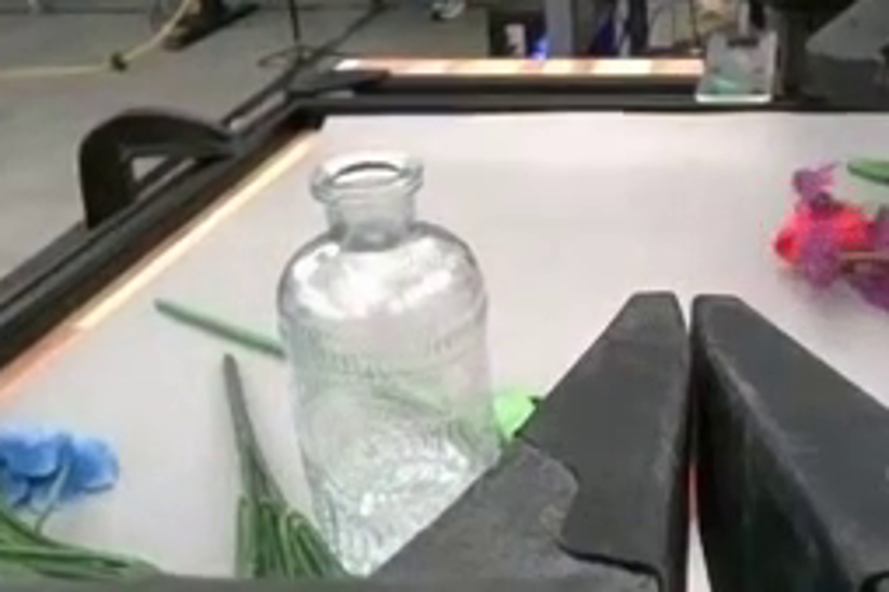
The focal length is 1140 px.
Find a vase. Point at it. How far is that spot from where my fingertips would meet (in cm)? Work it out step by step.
Where the fingertips would meet: pixel (683, 353), depth ≈ 11.0 cm
Vase: pixel (383, 299), depth ≈ 34.2 cm
Ahead = object depth − fingertip depth = 34.2 − 11.0 = 23.2 cm
Right of the fingertips ≈ -6.9 cm
Down from the fingertips ≈ 2.4 cm
Straight-line distance = √(ahead² + right² + down²) = √(23.2² + (-6.9)² + 2.4²) = 24.3 cm
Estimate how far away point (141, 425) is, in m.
0.453
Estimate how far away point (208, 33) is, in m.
4.572
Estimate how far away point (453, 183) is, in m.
0.675
